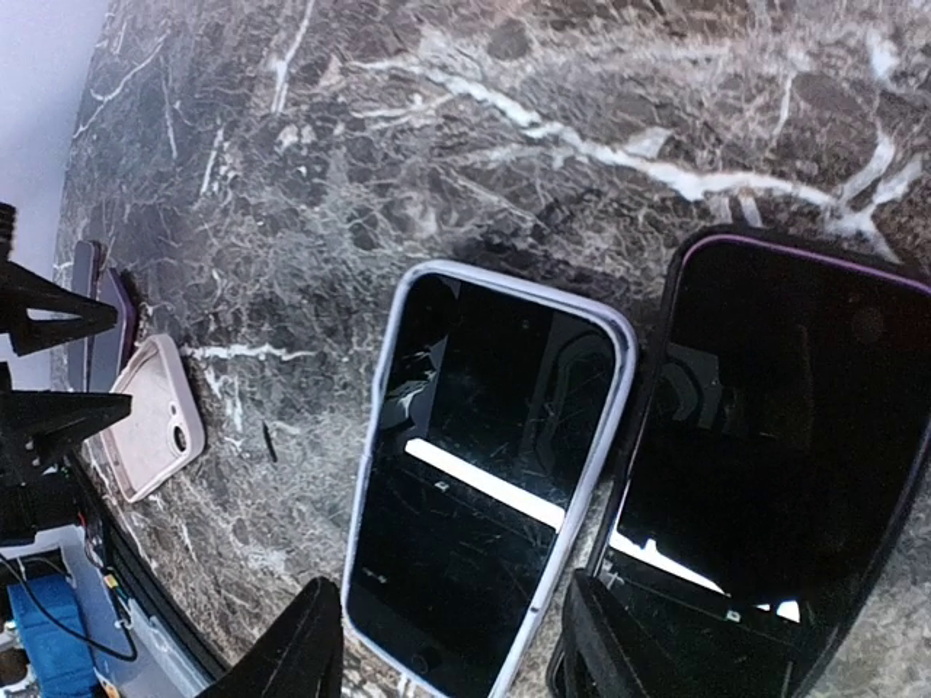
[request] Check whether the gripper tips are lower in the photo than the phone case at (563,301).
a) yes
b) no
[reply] a
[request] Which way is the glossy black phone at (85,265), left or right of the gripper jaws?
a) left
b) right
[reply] a
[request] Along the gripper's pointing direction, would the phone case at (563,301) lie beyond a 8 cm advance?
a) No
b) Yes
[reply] a
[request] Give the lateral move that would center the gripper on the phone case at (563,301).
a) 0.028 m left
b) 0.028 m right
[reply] b
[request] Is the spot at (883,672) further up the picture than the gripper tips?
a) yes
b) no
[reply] b
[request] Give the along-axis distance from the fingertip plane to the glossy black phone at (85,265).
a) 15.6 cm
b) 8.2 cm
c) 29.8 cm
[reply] c
